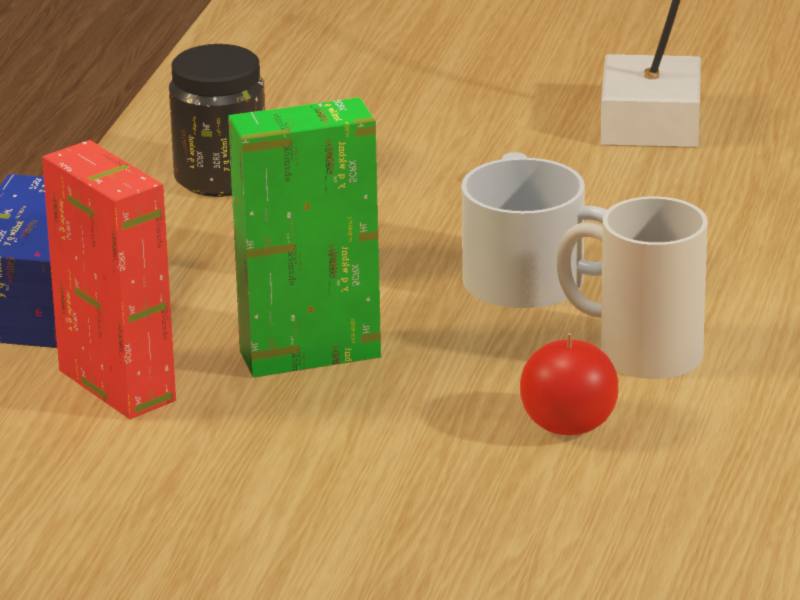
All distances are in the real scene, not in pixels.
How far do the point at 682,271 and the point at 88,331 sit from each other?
1.306 feet

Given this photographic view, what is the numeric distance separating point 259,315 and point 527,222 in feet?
0.675

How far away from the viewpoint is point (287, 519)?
80.41 inches

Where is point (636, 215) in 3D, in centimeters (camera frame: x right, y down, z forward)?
(16.1, -5.8, 220.1)

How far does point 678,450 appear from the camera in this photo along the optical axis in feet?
6.912

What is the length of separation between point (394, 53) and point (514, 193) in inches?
14.34

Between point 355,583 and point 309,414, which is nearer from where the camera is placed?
point 355,583

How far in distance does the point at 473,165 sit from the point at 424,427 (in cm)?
38.8

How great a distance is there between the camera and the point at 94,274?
2126mm

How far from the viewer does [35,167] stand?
4312 millimetres

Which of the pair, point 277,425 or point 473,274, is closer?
point 277,425

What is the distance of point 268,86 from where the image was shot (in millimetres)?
2606

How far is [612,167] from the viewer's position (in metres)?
2.468

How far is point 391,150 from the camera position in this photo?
8.203ft

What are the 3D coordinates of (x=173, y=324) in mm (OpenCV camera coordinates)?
(-159, 17, 2265)

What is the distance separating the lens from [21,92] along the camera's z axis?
14.825 ft

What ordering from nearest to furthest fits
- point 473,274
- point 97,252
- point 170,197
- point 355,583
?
point 355,583 < point 97,252 < point 473,274 < point 170,197

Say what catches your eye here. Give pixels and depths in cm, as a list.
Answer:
- box (306, 236): 215.8 cm
- mug (522, 231): 224.8 cm
